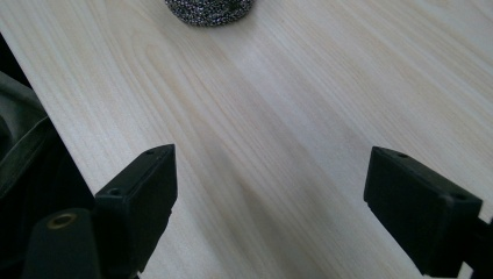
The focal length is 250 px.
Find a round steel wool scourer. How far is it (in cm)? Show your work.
Position in the image: (200, 13)
Opposite edges: (173, 13), (247, 13)
Apparent size = 247 - 173 = 74 px
Physical size ≈ 4.4 cm
Distance = focal length × physical size / apparent size = 250 × 4.4 / 74 = 14.9 cm
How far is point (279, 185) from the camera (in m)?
0.134
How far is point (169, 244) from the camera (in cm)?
12.8
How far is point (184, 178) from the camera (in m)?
0.136
